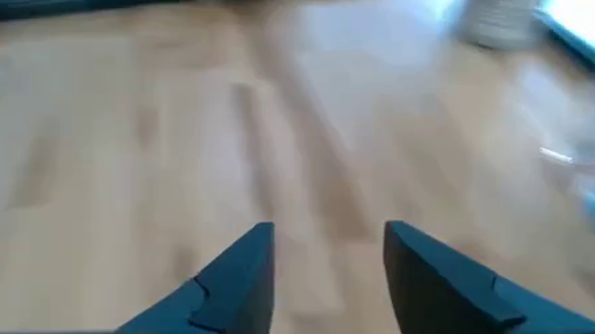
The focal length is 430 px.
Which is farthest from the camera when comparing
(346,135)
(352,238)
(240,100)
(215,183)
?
(240,100)

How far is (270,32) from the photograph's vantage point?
1.845ft

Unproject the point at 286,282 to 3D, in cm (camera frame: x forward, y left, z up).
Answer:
(32.2, 0.8, -8.6)

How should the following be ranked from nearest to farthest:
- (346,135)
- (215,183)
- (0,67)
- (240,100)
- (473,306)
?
(473,306), (215,183), (346,135), (240,100), (0,67)

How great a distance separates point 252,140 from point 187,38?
21.3 centimetres

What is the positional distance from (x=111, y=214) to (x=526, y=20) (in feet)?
1.625

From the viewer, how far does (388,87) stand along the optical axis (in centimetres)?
48.2

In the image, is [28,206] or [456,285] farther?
[28,206]

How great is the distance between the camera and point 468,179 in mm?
390

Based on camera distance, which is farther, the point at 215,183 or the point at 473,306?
the point at 215,183

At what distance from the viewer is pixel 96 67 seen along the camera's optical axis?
50.9 centimetres

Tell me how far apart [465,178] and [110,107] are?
36.6 centimetres

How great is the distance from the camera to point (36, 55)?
20.72 inches

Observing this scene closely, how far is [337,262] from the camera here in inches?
13.11

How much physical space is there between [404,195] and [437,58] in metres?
0.225

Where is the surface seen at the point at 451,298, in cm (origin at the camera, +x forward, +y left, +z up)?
(7.1, -2.5, -2.1)

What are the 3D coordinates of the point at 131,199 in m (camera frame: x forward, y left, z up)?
(0.375, 0.144, -0.028)

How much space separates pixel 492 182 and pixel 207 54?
0.352 m

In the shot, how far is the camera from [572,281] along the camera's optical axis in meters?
0.321

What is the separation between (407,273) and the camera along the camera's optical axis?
8.9cm

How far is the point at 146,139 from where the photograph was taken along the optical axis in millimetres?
426

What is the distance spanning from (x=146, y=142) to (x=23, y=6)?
340 millimetres
